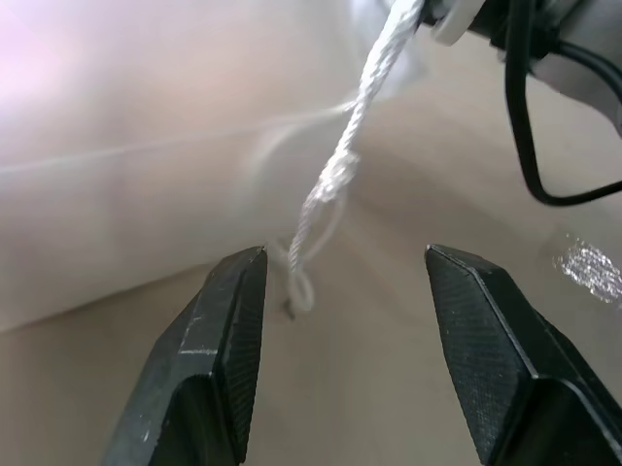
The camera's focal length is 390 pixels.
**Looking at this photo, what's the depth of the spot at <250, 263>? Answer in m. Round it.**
About 0.08 metres.

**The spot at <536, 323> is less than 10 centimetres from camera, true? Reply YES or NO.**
YES.

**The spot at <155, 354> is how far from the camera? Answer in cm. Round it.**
Its depth is about 6 centimetres.

